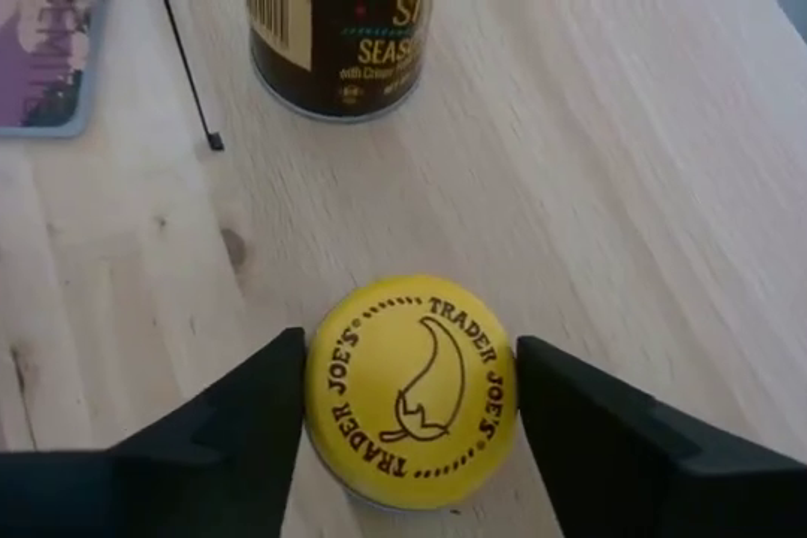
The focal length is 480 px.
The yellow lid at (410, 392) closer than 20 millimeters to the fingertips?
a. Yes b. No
a.
